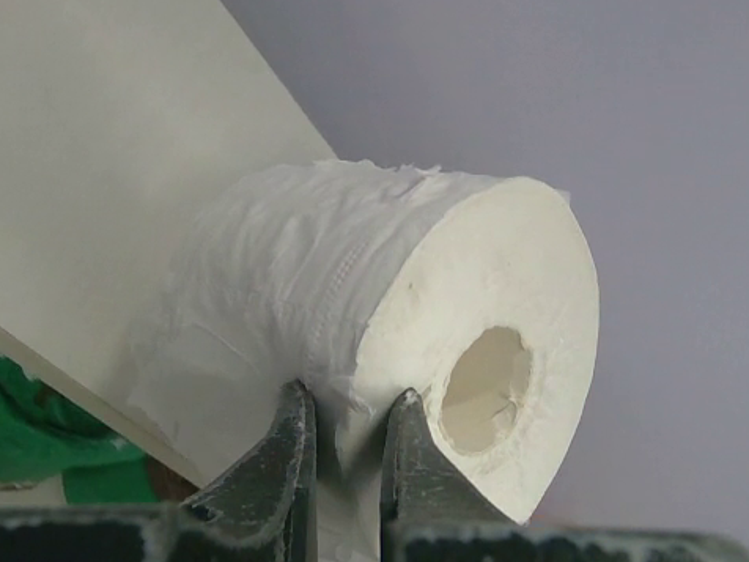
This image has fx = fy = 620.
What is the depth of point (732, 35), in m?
0.312
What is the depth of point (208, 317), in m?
0.169
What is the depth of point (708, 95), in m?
0.335
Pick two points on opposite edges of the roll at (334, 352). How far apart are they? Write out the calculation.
True size ~ 13.2 cm
Endpoints: (190, 231), (527, 515)
Size in the image = sqrt((527 - 190)**2 + (515 - 231)**2) = 441 px
